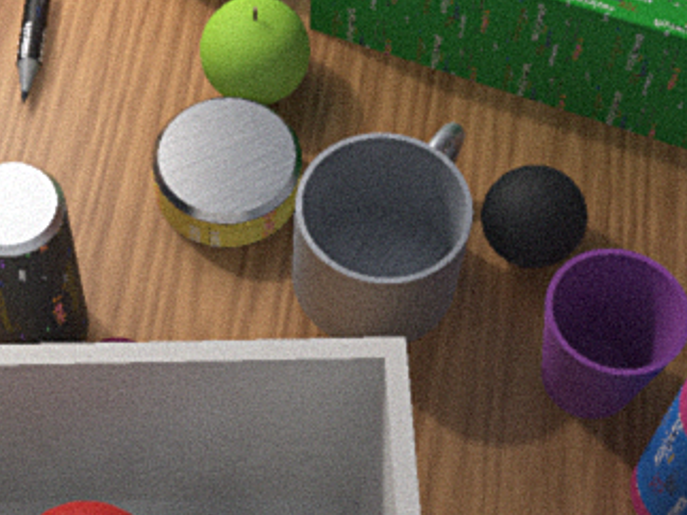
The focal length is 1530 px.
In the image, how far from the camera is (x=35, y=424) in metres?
0.699

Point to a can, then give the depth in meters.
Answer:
[226, 171], 0.854 meters

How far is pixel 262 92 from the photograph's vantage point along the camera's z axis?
88.4 cm

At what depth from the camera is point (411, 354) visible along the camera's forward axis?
0.845 meters

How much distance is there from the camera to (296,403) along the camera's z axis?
0.692 meters

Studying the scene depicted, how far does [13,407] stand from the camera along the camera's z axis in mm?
681
